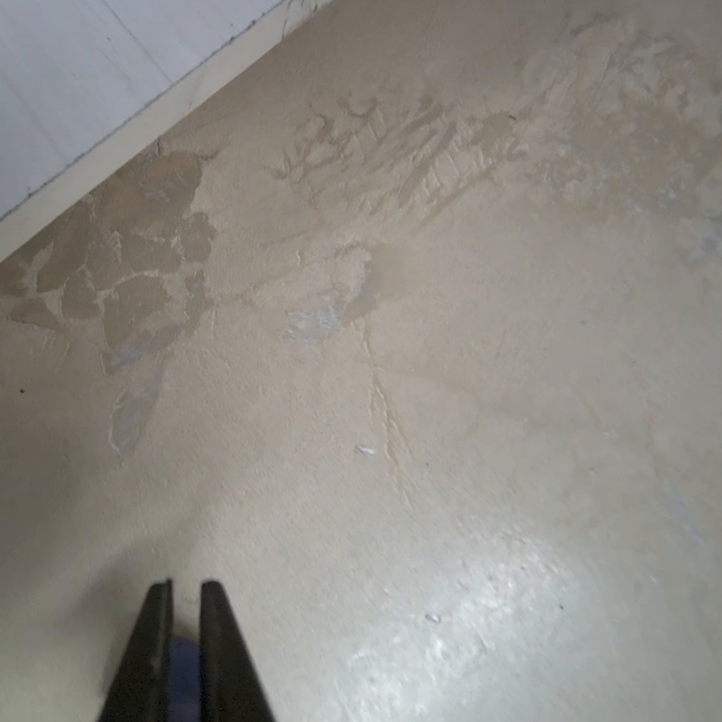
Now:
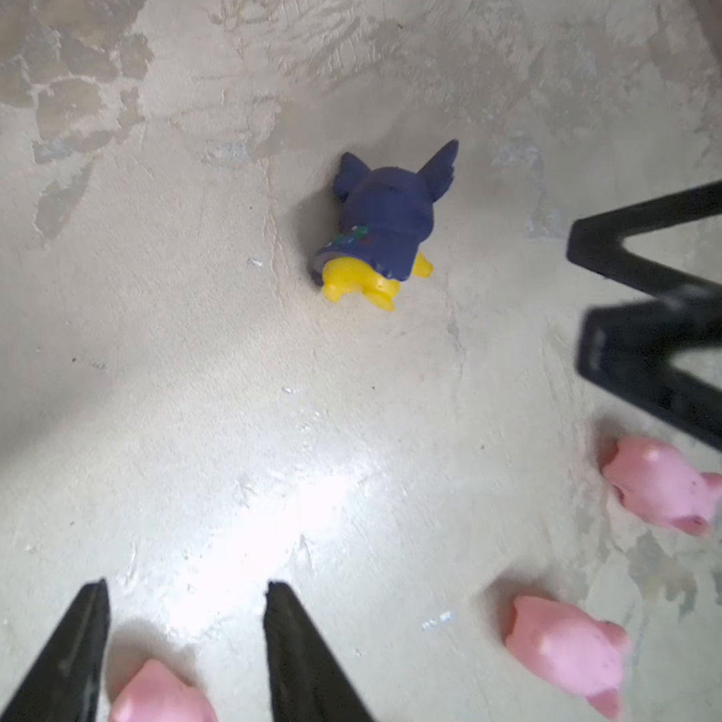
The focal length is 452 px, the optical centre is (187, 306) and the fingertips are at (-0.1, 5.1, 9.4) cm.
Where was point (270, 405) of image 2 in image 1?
[410, 639]
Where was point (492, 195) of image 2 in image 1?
[701, 303]
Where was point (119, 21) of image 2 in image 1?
[176, 205]
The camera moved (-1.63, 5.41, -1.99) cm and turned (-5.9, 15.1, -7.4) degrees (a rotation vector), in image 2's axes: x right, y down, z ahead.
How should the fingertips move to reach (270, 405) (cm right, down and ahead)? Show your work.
Same point in image 1: (410, 639)
Lens distortion: small
Corrected for the turn = (410, 639) rotated by (5.9, -15.1, 7.4) degrees = (232, 566)
Shift in y = 566 - 405 = 161 px
Pixels from centre = 566 - 306 = 260 px
Depth = (focal length * move down - pixels from centre * move ahead) / shift = (452 * 5.41 - 260 * (-1.99)) / 161 = (2445.32 - (-517.4)) / 161 = 2962.72 / 161 = 18.4 cm
Right of the camera ~ 3.4 cm
Down from the camera ~ 3.8 cm
Offset = (right, down, depth) - fingertips = (3.4, 3.8, 18.4) - (-0.1, 5.1, 9.4) = (3.5, -1.3, 9.0) cm
If I closed now, would that point be between the fingertips? no
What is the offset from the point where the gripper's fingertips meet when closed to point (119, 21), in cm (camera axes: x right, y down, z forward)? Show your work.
Same point in image 1: (176, 205)
Lens distortion: small, but non-square pixels can throw off triangulation
Depth by eye ~ 19.5 cm
Right of the camera ~ -2.9 cm
Down from the camera ~ -11.5 cm
Offset = (right, down, depth) - fingertips = (-2.9, -11.5, 19.5) - (-0.1, 5.1, 9.4) = (-2.8, -16.6, 10.1) cm
If I closed now, would that point be between the fingertips? no
